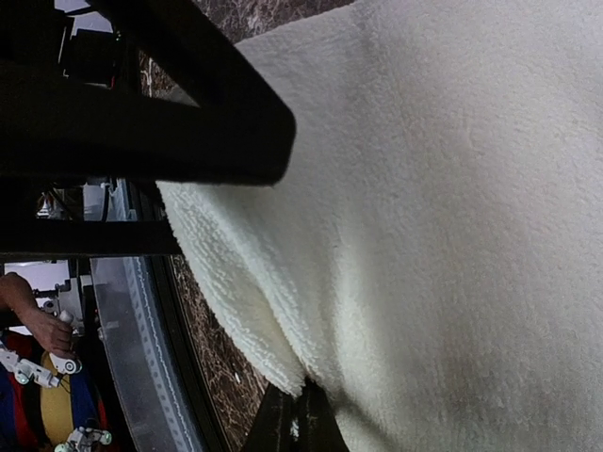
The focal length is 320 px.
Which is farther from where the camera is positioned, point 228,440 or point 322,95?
point 228,440

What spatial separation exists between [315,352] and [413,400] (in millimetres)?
28

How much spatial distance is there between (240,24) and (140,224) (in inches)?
3.99

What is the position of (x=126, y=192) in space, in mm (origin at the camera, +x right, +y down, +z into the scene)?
(-158, -33, 279)

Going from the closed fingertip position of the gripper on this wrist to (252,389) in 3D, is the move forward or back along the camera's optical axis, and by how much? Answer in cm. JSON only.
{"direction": "forward", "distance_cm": 3.9}

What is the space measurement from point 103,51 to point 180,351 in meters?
0.315

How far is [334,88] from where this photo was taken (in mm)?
75

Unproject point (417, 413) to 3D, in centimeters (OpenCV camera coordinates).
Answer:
(3.0, 4.5, 6.5)

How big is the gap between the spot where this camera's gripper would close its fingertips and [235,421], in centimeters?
8.2

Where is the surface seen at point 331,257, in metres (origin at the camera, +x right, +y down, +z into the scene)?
(0.009, 0.007, 0.077)

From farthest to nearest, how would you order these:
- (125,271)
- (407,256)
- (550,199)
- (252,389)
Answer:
1. (125,271)
2. (252,389)
3. (407,256)
4. (550,199)

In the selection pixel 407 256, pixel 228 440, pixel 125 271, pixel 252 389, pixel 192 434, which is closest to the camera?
pixel 407 256

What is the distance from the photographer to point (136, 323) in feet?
0.912

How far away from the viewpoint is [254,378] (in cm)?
13.0

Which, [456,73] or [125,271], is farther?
[125,271]

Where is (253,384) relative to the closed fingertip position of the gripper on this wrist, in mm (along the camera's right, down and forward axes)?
(-17, 18, 37)

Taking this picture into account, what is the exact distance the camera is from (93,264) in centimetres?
53.2

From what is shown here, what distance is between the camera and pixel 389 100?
68 millimetres

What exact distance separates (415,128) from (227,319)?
0.066m

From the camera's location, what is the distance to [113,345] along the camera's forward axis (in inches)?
17.35

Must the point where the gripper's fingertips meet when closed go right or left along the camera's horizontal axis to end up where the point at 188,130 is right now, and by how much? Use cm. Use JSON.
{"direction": "left", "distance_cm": 1.6}

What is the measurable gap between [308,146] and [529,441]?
86 millimetres

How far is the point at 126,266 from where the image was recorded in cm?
28.8

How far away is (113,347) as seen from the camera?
0.441 m

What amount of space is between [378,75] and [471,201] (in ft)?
0.119

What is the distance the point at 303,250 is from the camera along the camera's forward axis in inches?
3.07
